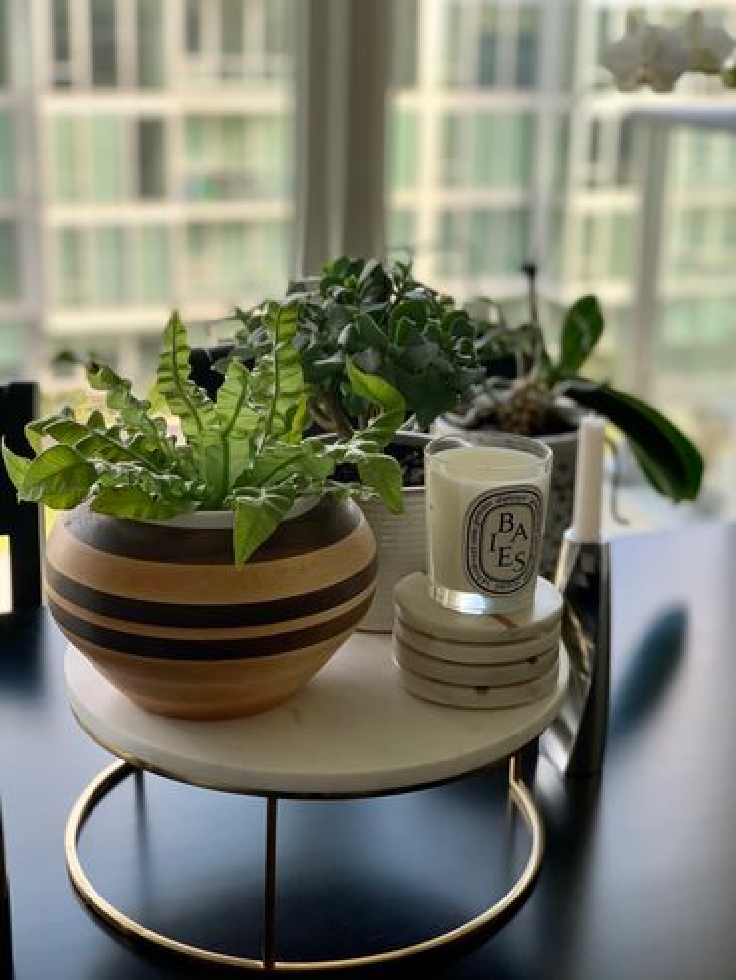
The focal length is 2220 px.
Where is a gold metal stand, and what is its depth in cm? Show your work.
Location: (271, 889)
Endpoints: (72, 881), (526, 893)
Size in pixels = √((526 - 72)² + (893 - 881)²) = 454 px
Actual size ≈ 26.4 cm
Depth = focal length × actual size / size in pixels = 2220 × 26.4 / 454 = 129.1 cm
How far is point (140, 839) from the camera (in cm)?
134.5
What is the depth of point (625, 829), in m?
1.36
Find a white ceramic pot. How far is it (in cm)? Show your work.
Location: (396, 545)
Endpoints: (378, 631), (416, 434)
Size in pixels = √((416 - 378)² + (631 - 434)²) = 201 px
Actual size ≈ 12.4 cm
Depth = focal length × actual size / size in pixels = 2220 × 12.4 / 201 = 137.0 cm
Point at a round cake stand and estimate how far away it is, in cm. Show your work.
Location: (311, 774)
Endpoints: (84, 790), (518, 762)
Size in pixels = √((518 - 84)² + (790 - 762)²) = 435 px
Actual size ≈ 24.4 cm
Depth = focal length × actual size / size in pixels = 2220 × 24.4 / 435 = 124.5 cm
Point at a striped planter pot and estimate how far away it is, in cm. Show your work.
Location: (209, 603)
Endpoints: (50, 607), (368, 599)
Size in pixels = √((368 - 50)² + (607 - 599)²) = 318 px
Actual size ≈ 17.4 cm
Depth = focal length × actual size / size in pixels = 2220 × 17.4 / 318 = 121.5 cm
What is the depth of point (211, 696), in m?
1.23
